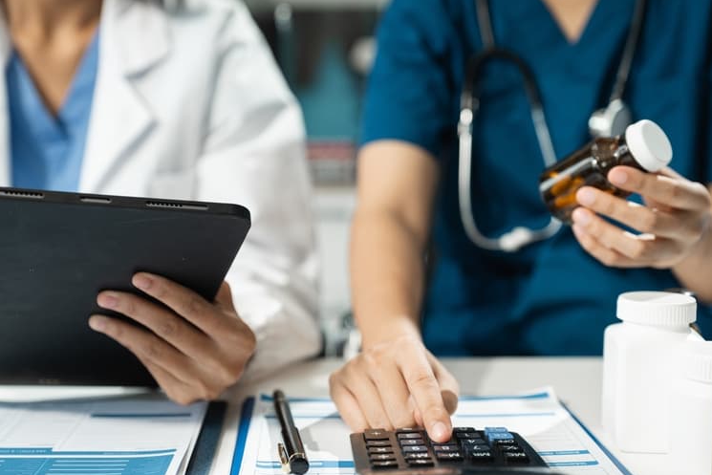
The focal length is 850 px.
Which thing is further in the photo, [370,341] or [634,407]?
[370,341]

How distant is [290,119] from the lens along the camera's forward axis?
43.2 inches

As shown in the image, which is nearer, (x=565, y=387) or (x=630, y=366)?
(x=630, y=366)

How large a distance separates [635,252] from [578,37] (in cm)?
43

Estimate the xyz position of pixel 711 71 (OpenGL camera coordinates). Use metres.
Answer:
(0.43, 0.20, -1.06)

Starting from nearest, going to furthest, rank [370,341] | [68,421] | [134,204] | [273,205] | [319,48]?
[134,204] < [68,421] < [370,341] < [273,205] < [319,48]

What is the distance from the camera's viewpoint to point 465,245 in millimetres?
1123

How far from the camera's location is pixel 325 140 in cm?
286

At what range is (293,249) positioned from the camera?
41.5 inches

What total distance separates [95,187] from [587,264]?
613 mm

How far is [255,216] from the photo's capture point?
1.01 metres

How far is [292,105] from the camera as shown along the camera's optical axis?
1.11m

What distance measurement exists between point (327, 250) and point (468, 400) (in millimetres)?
1652

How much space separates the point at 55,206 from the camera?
58 centimetres

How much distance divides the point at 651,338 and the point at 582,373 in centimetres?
27

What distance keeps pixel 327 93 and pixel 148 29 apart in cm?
177

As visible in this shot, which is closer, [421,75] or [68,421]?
[68,421]

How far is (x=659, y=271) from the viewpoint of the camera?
1032 millimetres

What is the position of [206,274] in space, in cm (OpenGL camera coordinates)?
(-12, -3, -66)

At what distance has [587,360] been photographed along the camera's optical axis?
93cm

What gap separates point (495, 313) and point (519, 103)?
0.27 metres

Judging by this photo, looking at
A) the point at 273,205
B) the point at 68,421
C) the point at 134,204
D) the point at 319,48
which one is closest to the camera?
the point at 134,204

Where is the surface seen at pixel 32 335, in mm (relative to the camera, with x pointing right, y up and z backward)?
(-270, -82, -694)
